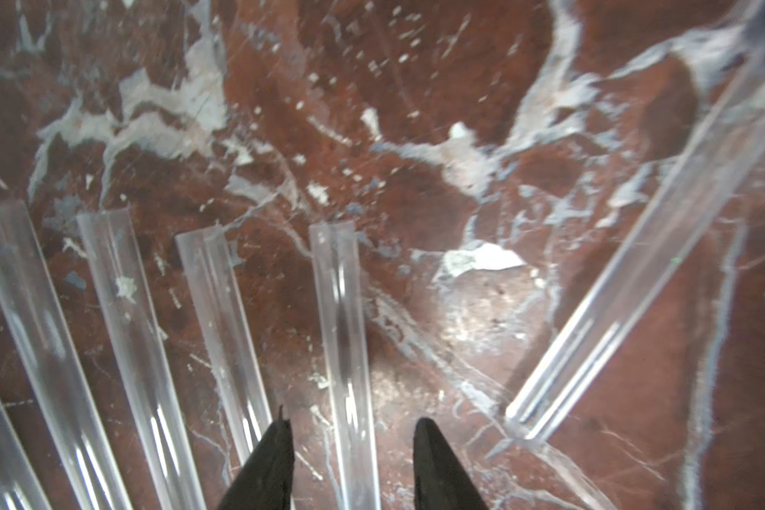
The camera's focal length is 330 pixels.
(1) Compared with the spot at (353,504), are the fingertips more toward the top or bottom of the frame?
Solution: top
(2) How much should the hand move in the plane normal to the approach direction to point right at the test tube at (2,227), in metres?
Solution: 0.132 metres left, then 0.038 metres up
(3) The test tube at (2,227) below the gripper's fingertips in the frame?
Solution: no
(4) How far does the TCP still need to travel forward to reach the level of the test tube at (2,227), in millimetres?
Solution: 54 millimetres
